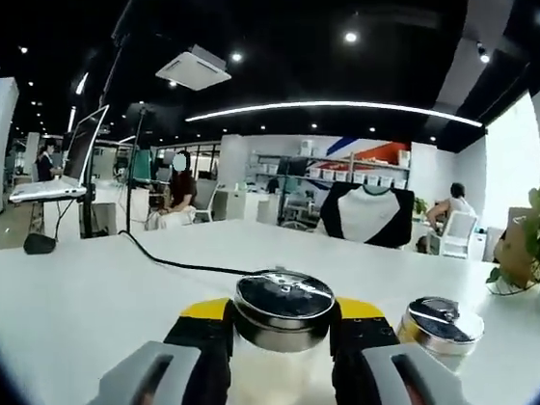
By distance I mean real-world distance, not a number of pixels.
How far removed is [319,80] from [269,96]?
1261 mm

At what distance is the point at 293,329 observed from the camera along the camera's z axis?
0.08 metres

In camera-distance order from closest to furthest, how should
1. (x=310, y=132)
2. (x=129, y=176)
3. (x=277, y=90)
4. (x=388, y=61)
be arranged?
(x=129, y=176)
(x=388, y=61)
(x=277, y=90)
(x=310, y=132)

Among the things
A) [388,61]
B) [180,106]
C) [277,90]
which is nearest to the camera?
[180,106]

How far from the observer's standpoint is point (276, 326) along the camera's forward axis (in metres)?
0.08

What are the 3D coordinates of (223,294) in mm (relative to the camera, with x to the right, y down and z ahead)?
(-76, 144, 293)

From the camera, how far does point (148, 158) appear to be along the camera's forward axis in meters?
1.42

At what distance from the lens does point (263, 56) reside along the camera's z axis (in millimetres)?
2574

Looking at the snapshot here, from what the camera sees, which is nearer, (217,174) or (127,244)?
(127,244)

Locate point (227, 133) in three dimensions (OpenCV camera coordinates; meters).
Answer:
(-1.299, -2.066, 5.784)

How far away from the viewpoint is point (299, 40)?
2.08 meters

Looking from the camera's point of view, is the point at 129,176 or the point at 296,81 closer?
the point at 129,176

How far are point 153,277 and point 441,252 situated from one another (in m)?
2.31

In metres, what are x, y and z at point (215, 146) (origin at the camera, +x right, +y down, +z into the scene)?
(-1.505, -1.550, 5.325)

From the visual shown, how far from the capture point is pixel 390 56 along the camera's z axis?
186.3cm

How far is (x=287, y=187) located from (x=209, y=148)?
2817mm

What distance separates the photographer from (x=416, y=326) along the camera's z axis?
0.07 meters

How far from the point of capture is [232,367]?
14.8 cm

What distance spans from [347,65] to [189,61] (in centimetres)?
229.1

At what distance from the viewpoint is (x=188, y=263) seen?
0.39 meters

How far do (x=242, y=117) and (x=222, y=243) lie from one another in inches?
199.31

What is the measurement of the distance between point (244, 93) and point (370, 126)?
3.09 meters

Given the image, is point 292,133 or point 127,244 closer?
point 127,244
